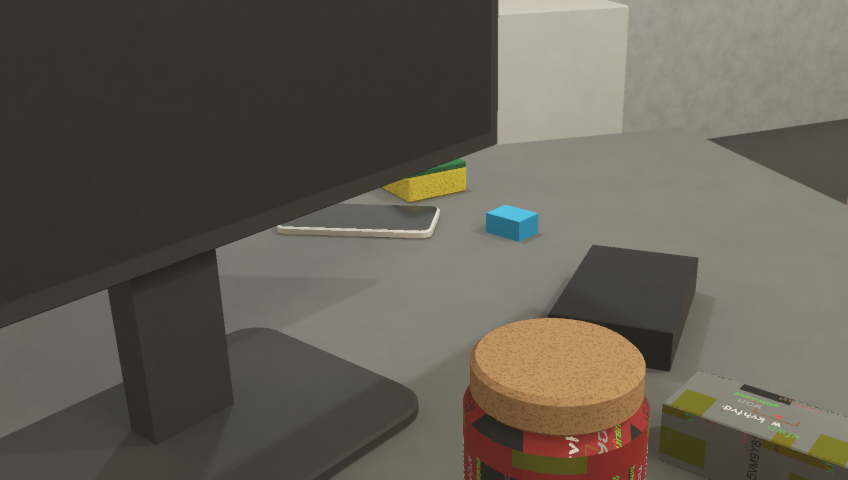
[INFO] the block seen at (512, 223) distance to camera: 80.5 centimeters
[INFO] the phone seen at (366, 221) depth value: 84.2 centimeters
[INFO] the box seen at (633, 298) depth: 62.4 centimeters
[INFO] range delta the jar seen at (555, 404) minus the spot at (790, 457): -15.1 centimeters
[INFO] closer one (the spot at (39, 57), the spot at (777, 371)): the spot at (39, 57)
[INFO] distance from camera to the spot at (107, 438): 51.4 centimeters
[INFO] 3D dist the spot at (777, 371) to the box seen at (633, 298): 10.4 centimeters
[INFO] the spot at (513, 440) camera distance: 30.5 centimeters
